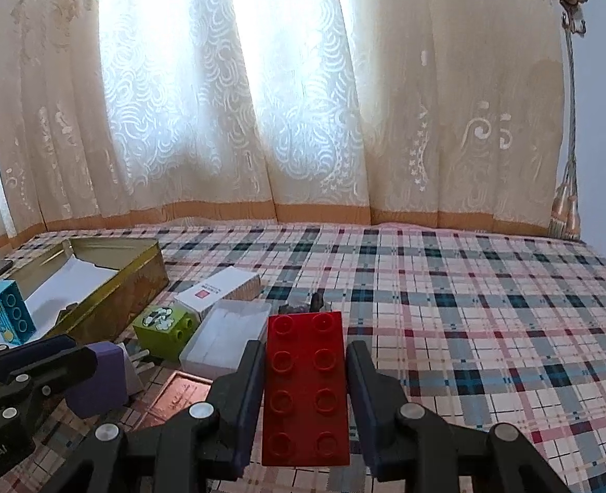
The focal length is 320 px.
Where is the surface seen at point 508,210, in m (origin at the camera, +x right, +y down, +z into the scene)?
(0.318, -0.061, 0.420)

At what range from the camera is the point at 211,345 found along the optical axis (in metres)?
0.22

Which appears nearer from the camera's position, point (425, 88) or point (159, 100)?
point (425, 88)

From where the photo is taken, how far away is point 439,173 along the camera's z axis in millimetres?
423

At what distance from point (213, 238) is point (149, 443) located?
41.9 centimetres

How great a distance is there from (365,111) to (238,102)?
177mm

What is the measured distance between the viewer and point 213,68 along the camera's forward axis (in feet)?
1.30

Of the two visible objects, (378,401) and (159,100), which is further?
(159,100)

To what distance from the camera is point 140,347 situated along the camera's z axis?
0.805 feet

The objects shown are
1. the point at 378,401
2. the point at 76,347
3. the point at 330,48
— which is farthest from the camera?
the point at 330,48

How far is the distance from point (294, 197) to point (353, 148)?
0.12m

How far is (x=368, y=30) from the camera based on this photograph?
0.36m

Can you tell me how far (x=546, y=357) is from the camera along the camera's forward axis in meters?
0.20

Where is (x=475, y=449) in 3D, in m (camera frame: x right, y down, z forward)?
(0.044, 0.050, 0.059)

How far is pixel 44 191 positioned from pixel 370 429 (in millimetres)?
800

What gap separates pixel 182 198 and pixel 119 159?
0.464 ft

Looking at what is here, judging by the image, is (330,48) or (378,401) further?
(330,48)

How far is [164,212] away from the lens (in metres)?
0.54

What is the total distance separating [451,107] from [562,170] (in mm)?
235

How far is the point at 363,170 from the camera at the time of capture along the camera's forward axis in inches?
17.42

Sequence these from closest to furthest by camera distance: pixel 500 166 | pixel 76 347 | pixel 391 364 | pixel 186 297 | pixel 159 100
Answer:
pixel 76 347
pixel 391 364
pixel 186 297
pixel 500 166
pixel 159 100

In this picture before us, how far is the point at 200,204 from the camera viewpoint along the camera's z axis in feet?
1.74

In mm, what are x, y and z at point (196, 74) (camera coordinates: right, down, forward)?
(-160, -265, 417)
